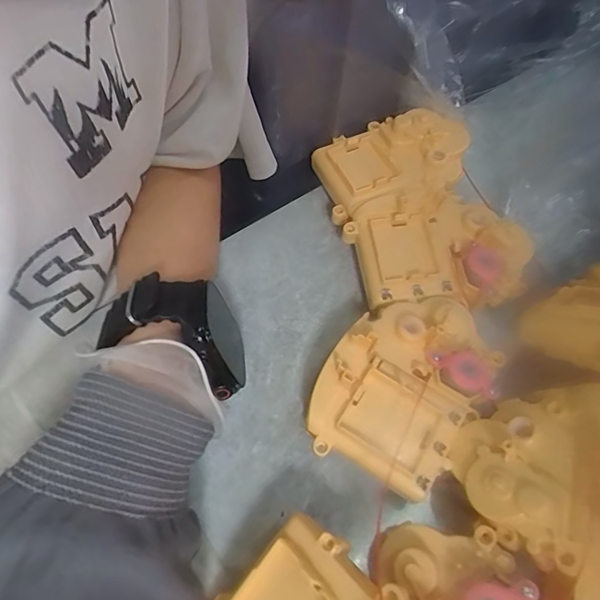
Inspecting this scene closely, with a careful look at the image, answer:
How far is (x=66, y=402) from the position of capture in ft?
0.780

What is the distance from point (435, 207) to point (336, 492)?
16.5 cm

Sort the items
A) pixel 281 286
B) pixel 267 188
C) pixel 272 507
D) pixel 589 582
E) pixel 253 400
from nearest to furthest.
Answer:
1. pixel 589 582
2. pixel 272 507
3. pixel 253 400
4. pixel 281 286
5. pixel 267 188

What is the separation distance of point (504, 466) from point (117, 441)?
15.5 centimetres

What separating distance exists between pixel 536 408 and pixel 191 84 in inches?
8.87

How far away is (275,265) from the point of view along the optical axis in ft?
0.923

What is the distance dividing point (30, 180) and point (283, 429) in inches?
6.22

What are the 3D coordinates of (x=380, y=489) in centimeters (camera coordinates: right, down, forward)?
(3.9, 9.2, 21.9)

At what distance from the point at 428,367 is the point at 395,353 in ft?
0.056

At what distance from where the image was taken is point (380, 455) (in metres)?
0.199

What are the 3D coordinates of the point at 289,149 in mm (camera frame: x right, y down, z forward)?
(-7, -101, 302)

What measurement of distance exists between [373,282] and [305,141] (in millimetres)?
116

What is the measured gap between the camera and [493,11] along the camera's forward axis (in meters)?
0.277

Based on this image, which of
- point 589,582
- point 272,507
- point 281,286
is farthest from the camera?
point 281,286

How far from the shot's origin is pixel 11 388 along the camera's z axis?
0.240 meters

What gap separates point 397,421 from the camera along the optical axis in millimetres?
208

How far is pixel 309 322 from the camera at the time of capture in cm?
26.3

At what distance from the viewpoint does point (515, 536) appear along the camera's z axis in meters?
0.183

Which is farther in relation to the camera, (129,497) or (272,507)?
(272,507)

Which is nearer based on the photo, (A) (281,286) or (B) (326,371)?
(B) (326,371)

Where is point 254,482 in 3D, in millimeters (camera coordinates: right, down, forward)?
(-22, 89, 220)

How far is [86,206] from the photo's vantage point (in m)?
0.197

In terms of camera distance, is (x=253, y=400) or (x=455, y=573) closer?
(x=455, y=573)
